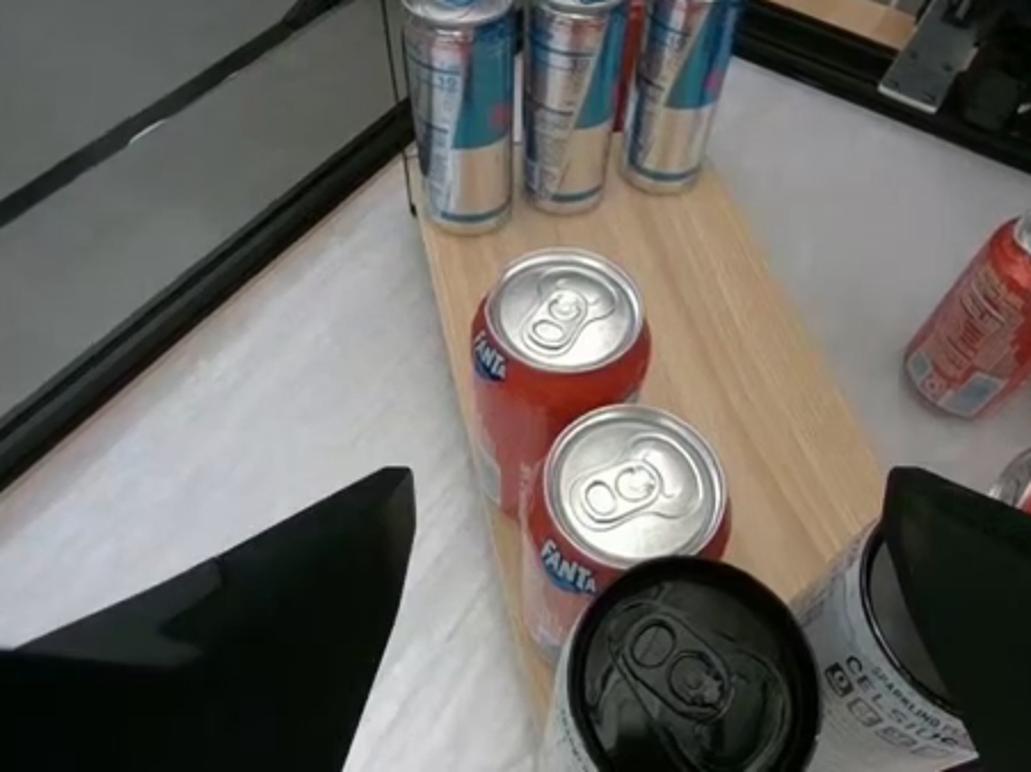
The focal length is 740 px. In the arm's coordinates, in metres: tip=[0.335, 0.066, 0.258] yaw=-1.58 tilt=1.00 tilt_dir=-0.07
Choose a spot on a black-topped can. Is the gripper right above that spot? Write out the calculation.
Black-topped can: at (689, 677)
Where the gripper would land: (594, 631)
Gap right in the image ≈ 0.020 m
Gap up in the image ≈ -0.009 m
Image right, in the arm's axes = (cos(yaw), sin(yaw)) = (cos(-1.58), sin(-1.58)) = (-0.009, -1.000)
Image up, in the arm's axes = (-sin(yaw), cos(yaw)) = (1.000, -0.009)
Move = gap right × image right + gap up × image up = 0.020 × (-0.009, -1.000) + (-0.009) × (1.000, -0.009) = (-0.009, -0.020) m
Goal = tip + move = (0.335, 0.066) + (-0.009, -0.020) = (0.326, 0.046) m
Length of the move = √((-0.009)² + (-0.020)²) = 0.022 m
Lined up (within 0.02 m)? 0.022 ≥ 0.02, so no
